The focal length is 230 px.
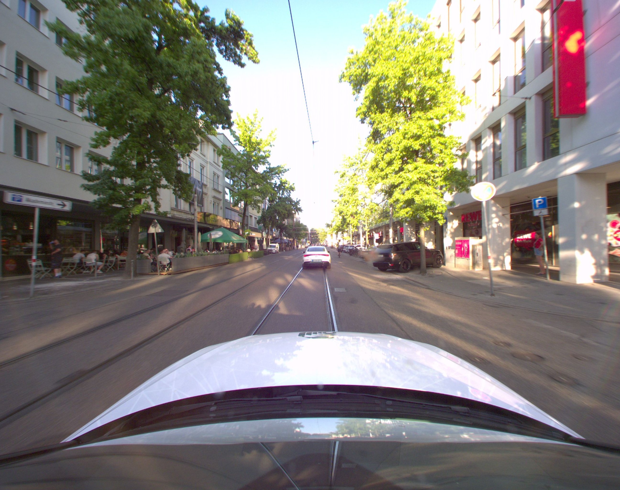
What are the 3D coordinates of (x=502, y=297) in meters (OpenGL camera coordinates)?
(5.43, -1.52, -6.70)

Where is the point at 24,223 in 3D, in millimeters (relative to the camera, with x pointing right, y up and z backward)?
(-16346, 1119, -13075)

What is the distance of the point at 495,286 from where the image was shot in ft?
26.7

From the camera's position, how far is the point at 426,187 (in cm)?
1189

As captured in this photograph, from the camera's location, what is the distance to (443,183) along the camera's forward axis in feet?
38.3

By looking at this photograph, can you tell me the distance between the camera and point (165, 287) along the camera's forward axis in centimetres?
897

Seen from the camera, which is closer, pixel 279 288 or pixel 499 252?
pixel 279 288

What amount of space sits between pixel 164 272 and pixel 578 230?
18547 millimetres

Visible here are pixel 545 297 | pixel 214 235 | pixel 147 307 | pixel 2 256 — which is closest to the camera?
pixel 147 307

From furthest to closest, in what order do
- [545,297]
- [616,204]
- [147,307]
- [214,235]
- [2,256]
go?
[214,235]
[616,204]
[2,256]
[545,297]
[147,307]

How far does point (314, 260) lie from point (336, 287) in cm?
564

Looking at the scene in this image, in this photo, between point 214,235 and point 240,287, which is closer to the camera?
point 240,287

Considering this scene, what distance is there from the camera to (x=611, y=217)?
32.8ft

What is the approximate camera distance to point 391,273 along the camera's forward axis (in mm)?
13140

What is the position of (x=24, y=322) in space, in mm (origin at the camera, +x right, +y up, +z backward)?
(-6019, -1626, -4826)

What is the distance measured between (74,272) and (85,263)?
808mm

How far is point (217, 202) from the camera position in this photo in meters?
30.9

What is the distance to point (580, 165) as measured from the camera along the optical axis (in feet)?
25.8

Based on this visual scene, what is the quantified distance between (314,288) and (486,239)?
10.3 meters

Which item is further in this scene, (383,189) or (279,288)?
(383,189)

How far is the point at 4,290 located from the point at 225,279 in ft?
24.4

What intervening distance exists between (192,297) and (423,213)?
10.9 meters

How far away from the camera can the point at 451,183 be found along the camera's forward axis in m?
11.6
